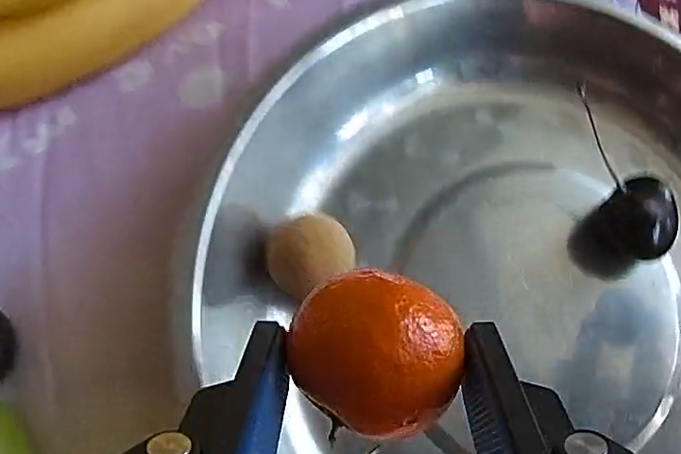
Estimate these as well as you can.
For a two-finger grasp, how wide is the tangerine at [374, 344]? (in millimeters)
About 35 mm
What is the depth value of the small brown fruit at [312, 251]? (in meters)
About 0.165 m
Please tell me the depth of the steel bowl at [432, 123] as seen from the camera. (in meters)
About 0.209 m
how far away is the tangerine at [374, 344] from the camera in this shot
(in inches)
About 4.1 in
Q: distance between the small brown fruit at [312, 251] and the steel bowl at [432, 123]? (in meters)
About 0.072 m
